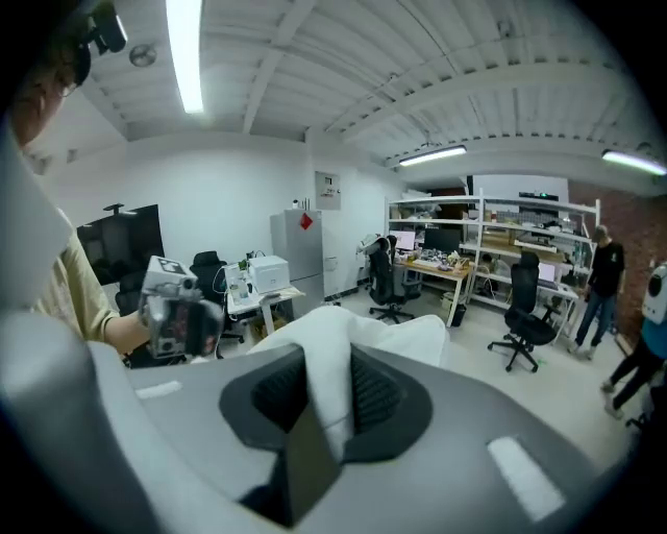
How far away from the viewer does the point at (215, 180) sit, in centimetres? The depth is 154.3 centimetres.
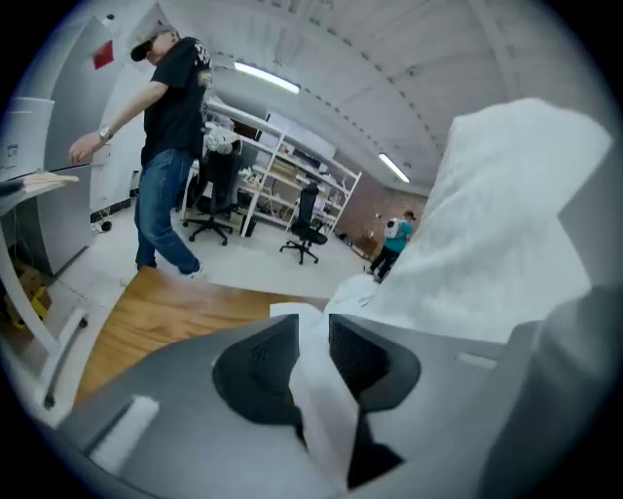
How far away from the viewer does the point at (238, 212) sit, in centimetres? The depth is 168.0 centimetres.
